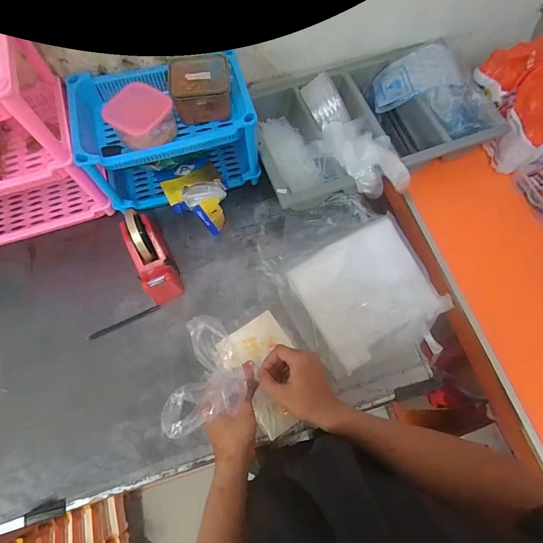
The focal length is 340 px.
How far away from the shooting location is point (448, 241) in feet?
3.200

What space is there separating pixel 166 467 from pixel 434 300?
1.842 ft

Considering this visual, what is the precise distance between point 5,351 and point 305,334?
22.14 inches

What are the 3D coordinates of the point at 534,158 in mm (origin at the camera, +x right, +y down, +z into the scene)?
(540, -232, 700)

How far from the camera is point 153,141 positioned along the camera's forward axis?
59.8 cm

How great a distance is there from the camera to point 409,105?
0.750m

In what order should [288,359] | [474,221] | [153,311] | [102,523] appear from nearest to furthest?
[288,359] < [153,311] < [474,221] < [102,523]

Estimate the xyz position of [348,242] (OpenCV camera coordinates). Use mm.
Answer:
(148, -57, 660)

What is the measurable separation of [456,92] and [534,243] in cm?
36.7

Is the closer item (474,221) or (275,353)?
(275,353)

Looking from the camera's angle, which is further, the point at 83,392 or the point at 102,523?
the point at 102,523

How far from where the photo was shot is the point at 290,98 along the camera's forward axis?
2.414 feet

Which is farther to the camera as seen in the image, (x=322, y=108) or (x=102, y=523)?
(x=102, y=523)

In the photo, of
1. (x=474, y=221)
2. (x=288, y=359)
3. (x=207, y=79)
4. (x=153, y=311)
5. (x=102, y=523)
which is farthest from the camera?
(x=102, y=523)

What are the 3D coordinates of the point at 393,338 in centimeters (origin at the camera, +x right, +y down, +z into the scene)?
(21.8, 12.0, 60.8)

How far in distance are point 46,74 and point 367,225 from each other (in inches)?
25.54

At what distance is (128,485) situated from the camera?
0.556m

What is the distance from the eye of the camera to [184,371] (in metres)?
0.637

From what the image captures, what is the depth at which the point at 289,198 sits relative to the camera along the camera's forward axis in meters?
0.720

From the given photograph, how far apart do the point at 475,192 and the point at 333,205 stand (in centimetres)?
39.4

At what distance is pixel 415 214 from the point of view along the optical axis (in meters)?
0.722

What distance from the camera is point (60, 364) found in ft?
2.078

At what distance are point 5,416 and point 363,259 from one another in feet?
2.282
